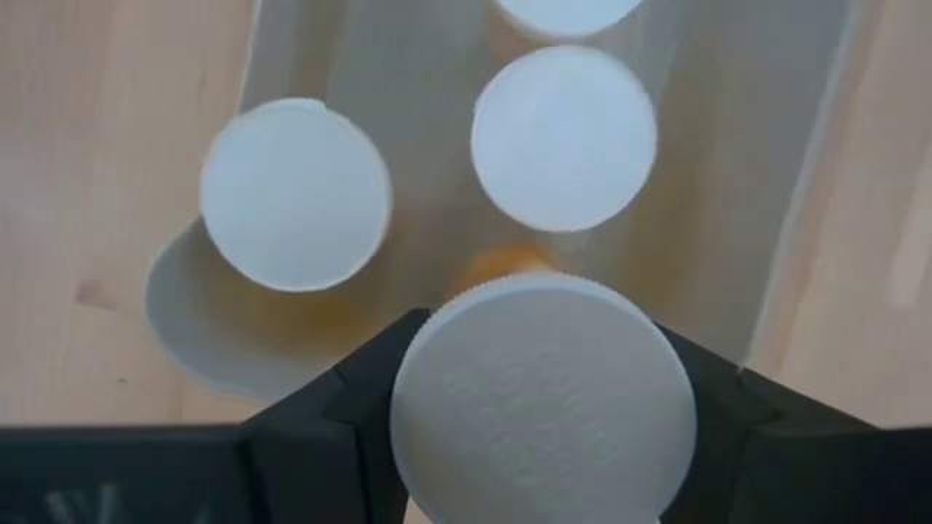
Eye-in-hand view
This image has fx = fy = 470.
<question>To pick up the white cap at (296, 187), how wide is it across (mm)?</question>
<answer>45 mm</answer>
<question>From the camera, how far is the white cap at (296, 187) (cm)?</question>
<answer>11.1 cm</answer>
